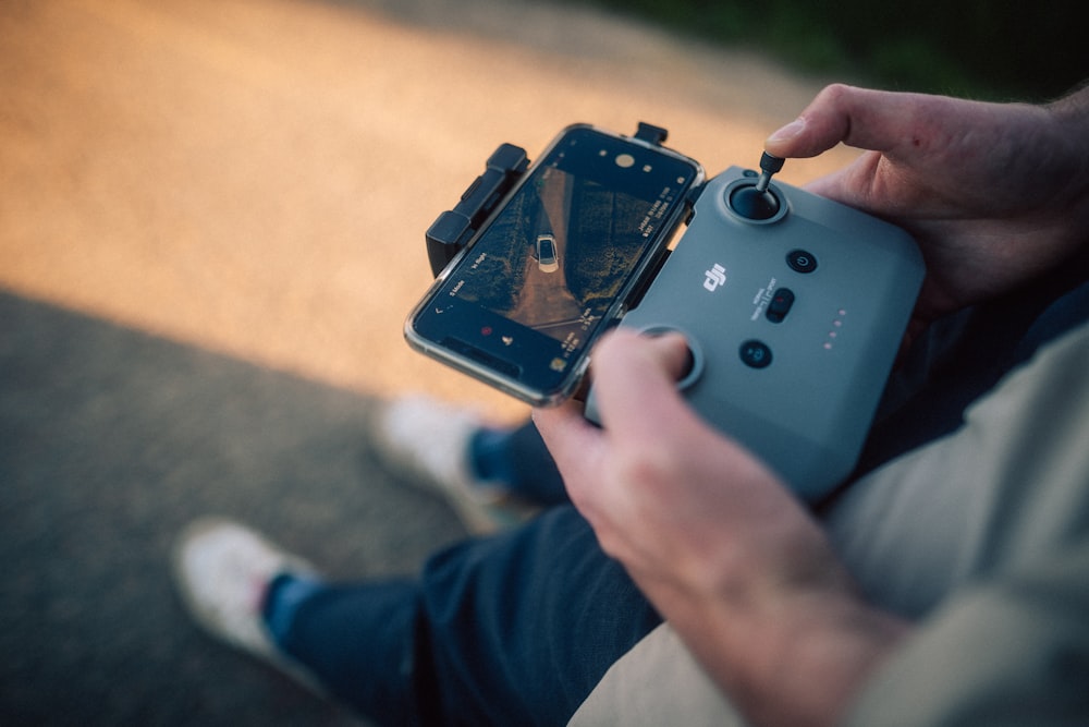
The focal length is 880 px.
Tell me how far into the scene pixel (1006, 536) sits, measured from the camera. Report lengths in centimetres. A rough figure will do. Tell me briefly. Close to 23 centimetres.
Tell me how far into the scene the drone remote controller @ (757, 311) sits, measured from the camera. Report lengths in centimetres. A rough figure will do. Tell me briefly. Close to 33 centimetres.
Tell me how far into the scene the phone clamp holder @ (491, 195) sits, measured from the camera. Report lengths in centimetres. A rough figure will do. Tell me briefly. Close to 37 centimetres.
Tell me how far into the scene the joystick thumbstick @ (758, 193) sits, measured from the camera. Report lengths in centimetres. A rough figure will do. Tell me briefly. Close to 36 centimetres.
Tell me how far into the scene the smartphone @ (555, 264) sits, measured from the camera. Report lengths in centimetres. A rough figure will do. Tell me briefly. Close to 36 centimetres.
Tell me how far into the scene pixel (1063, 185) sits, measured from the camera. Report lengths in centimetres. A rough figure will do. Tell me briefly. Close to 34 centimetres.
